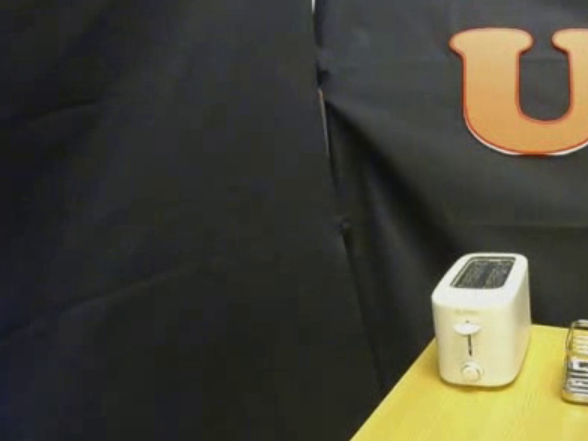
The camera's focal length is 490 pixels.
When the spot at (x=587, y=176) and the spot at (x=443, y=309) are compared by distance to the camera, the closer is the spot at (x=443, y=309).
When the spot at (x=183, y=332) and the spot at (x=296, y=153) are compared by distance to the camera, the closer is the spot at (x=183, y=332).
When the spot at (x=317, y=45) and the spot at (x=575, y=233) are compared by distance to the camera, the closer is the spot at (x=575, y=233).
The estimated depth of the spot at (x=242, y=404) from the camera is 81.2 centimeters.
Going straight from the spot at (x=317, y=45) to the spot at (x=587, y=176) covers 60.6 centimeters.
